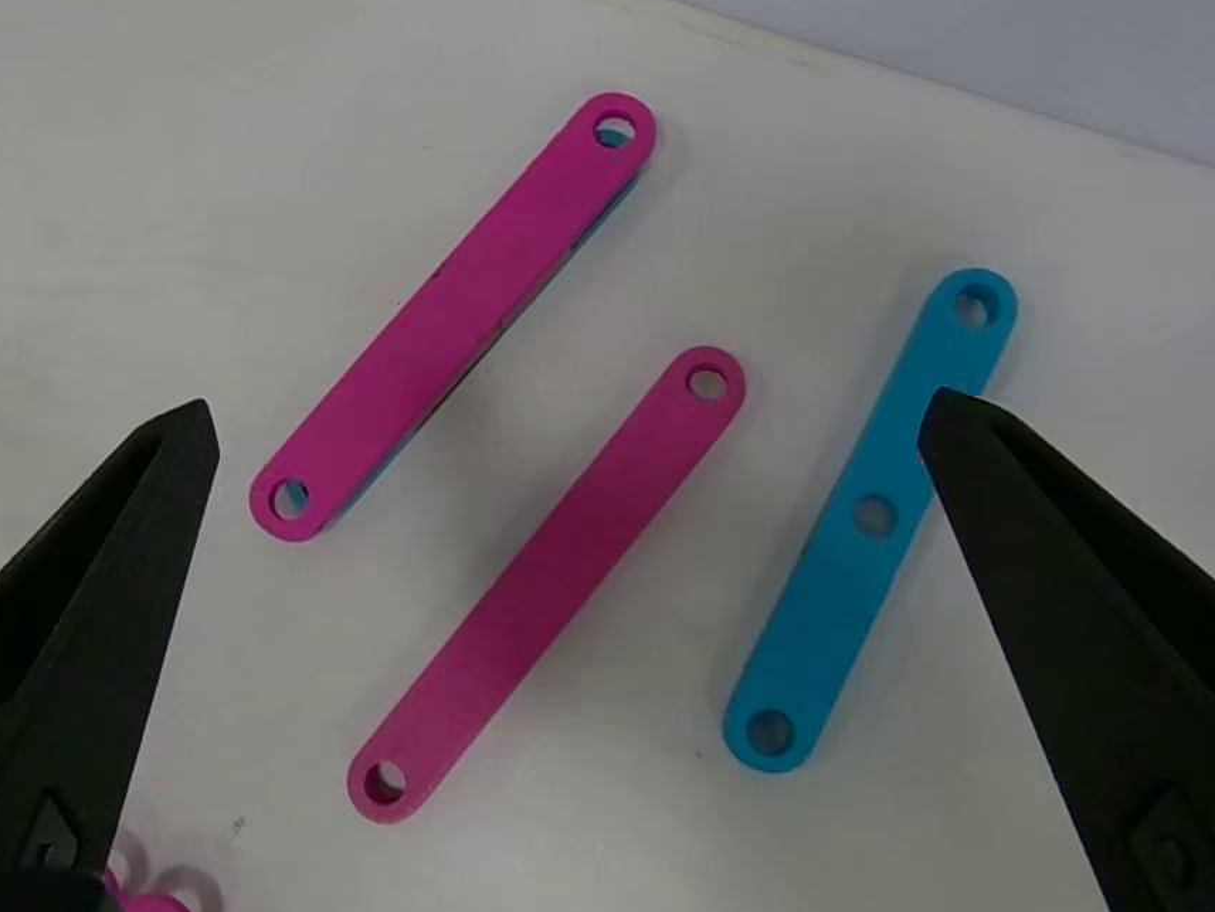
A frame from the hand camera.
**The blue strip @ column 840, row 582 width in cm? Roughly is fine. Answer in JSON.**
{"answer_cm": 2}

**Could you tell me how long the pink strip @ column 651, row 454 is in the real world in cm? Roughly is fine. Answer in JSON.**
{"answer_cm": 13}

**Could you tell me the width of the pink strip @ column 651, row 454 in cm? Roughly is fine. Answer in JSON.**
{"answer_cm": 2}

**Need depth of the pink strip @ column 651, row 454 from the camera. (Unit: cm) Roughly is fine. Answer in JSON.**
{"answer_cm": 20}

